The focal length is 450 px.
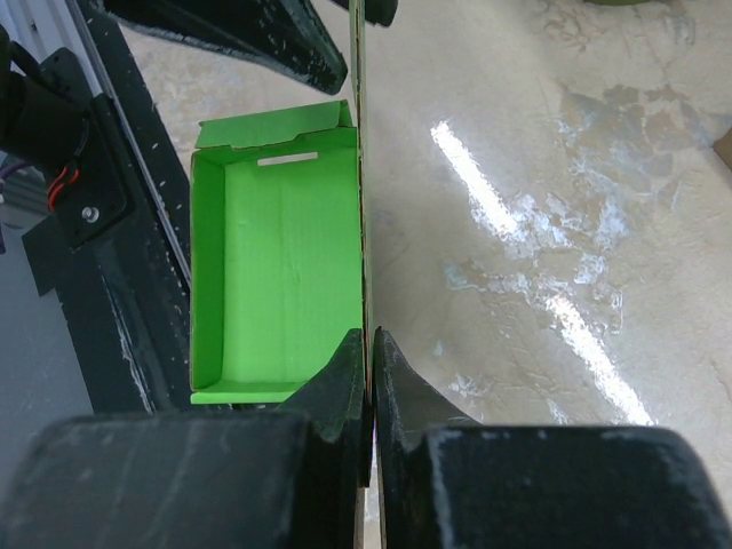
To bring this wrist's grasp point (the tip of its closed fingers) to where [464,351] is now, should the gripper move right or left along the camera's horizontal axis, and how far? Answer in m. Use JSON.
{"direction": "right", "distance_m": 0.058}

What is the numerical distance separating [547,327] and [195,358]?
7.84 inches

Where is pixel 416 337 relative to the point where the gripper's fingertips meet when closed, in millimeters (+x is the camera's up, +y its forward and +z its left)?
(-19, 145, -29)

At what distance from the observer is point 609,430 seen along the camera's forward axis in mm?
33

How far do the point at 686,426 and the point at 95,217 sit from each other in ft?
1.475

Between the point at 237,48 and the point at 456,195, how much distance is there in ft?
0.601

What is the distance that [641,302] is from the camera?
10.24 inches

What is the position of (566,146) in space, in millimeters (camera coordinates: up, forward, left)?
(86, 287, -123)

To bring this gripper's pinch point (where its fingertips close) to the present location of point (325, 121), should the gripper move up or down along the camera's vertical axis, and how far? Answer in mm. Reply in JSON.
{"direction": "up", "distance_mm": 93}

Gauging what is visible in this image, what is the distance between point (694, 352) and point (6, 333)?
52.6 cm

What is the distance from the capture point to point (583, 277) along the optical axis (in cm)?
27.1

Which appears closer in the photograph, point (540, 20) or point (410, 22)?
point (540, 20)

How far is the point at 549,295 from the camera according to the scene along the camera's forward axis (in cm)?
27.5

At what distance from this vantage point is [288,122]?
0.216m

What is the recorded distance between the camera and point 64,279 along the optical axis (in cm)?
38.2

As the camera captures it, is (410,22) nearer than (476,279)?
No

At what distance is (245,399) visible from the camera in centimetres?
20.3

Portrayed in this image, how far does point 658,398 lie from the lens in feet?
0.819

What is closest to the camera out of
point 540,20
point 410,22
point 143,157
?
point 540,20

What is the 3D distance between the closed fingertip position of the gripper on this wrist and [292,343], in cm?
8.5

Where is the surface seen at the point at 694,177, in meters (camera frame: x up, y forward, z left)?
(0.061, 0.263, -0.189)

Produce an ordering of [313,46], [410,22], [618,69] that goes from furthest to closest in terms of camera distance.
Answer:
[410,22] > [618,69] > [313,46]

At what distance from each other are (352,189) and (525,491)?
212mm

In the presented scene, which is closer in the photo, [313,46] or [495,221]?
[313,46]

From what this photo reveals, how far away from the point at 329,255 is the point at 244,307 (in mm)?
51

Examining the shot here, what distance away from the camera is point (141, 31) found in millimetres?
150

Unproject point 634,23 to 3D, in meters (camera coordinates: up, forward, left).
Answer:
(0.167, 0.287, -0.168)
